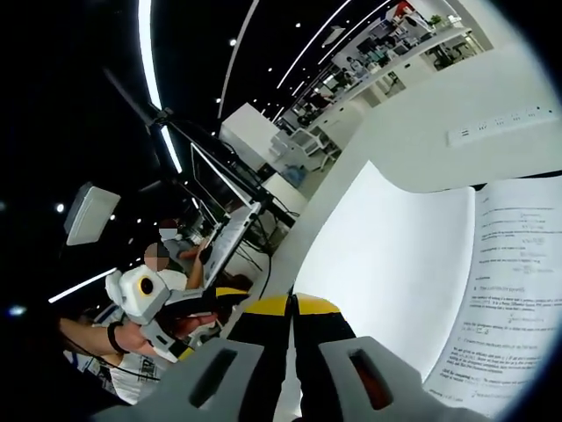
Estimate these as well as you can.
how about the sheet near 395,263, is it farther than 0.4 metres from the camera No.
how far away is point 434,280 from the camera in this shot 0.133 metres.
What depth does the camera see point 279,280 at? 0.402 metres.
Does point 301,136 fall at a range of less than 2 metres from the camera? No.
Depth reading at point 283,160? 4.134 metres.
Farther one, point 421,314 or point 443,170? Point 443,170.
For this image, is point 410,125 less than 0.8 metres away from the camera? Yes.
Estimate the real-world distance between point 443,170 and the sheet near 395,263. 0.173 metres.
